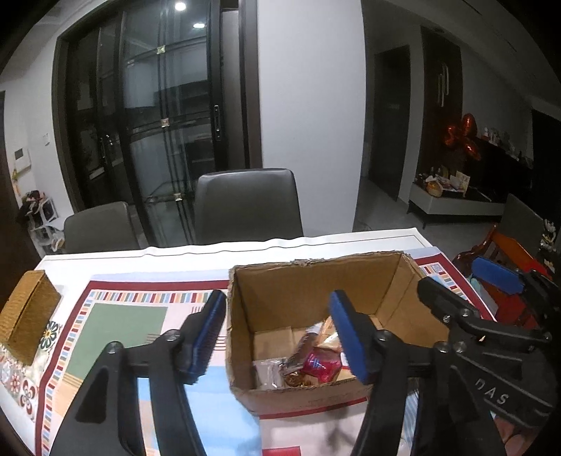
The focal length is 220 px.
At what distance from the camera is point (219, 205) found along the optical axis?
75.9 cm

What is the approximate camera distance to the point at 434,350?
6.3 cm

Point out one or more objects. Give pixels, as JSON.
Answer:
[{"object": "woven tan basket", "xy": [28, 316]}]

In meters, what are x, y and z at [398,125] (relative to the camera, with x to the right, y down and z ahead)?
(1.543, -1.440, 2.162)

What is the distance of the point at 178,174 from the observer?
49.24 inches

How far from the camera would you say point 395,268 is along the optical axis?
10.80 inches

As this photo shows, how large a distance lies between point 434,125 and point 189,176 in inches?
96.24

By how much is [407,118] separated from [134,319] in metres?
2.886

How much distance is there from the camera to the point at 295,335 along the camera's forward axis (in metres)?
0.318

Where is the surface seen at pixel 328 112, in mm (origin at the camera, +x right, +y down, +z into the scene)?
(272, -682, 1008)

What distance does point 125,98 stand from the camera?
90.1cm

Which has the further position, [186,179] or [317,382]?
[186,179]

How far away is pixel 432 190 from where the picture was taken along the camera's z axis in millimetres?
1715

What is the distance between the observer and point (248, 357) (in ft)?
0.803

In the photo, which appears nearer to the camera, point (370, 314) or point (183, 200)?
point (370, 314)

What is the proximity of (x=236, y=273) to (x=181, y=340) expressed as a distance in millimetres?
179

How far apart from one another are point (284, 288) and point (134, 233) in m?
0.593

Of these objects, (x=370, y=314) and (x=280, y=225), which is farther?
(x=280, y=225)
